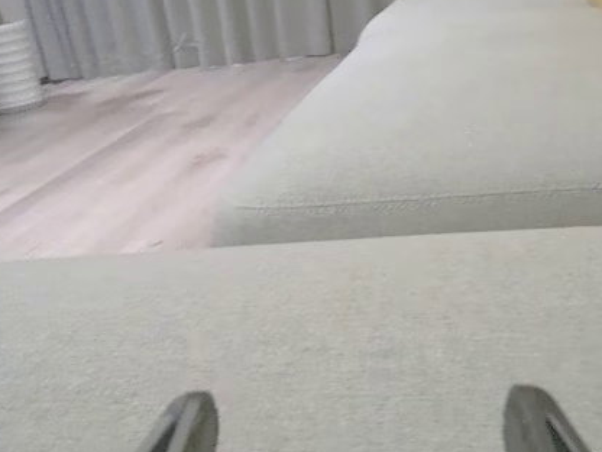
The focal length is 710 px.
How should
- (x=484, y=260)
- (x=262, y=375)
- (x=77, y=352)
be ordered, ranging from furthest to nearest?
1. (x=484, y=260)
2. (x=77, y=352)
3. (x=262, y=375)

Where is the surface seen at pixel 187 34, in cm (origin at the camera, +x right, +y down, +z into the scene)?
(-59.7, -100.0, 409.7)

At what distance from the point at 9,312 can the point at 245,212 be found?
1.072 ft

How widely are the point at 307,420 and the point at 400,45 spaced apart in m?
1.100

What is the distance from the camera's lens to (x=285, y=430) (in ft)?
0.875

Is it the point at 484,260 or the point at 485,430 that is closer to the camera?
the point at 485,430

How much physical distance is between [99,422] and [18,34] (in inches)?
140.80

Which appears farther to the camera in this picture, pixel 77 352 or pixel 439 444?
pixel 77 352

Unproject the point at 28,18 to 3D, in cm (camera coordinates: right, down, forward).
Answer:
(-146.8, -109.9, 421.4)

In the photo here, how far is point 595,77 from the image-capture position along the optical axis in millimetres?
863

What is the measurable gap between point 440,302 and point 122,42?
410.4 cm

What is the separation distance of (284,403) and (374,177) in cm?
43.7

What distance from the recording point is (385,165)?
2.324 feet

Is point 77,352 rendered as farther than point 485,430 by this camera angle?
Yes

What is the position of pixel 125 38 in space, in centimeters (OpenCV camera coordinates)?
(-94.5, -99.3, 418.4)

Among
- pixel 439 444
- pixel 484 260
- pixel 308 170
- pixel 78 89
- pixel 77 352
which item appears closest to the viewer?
pixel 439 444

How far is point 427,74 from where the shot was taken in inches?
39.14

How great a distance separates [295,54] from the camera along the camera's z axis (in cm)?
401.8

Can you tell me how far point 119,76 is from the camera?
13.920ft

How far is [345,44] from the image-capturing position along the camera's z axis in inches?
155.40

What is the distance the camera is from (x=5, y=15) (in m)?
3.846

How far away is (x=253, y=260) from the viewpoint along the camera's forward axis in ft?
1.477

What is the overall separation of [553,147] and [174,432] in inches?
25.29
